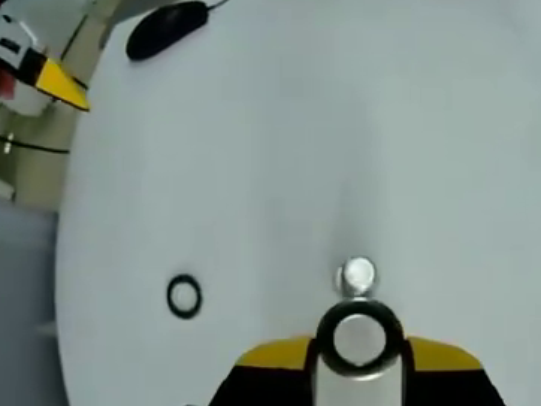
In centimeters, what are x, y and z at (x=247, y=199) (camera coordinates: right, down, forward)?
(-1.8, -0.3, 24.9)

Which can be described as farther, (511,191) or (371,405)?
(511,191)

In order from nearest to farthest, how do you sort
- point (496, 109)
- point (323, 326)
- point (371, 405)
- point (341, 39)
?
point (323, 326) → point (371, 405) → point (496, 109) → point (341, 39)

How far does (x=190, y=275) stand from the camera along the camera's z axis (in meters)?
0.239

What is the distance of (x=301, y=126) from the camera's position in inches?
10.19

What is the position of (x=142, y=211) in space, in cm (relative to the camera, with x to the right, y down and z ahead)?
(-11.5, 0.7, 26.8)

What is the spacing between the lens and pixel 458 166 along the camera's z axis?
0.720ft

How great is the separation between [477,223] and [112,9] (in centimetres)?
154.6

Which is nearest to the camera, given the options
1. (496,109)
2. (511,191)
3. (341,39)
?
(511,191)

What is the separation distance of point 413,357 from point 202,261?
0.186 meters

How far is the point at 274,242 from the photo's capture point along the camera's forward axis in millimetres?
233

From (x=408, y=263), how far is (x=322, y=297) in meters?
0.067

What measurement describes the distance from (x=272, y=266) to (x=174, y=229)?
0.089 m

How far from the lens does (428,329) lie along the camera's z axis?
189mm

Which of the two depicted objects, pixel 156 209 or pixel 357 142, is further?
pixel 156 209

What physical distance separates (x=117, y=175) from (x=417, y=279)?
0.281m

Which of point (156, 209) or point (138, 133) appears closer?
point (156, 209)

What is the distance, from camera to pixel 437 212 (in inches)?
8.38

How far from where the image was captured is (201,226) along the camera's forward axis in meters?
0.251

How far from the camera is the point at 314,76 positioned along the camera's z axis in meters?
0.272

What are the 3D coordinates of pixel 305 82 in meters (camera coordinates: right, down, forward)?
(0.028, -0.109, 0.272)

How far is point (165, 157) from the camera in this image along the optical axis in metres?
0.279

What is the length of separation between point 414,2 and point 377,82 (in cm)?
14.2
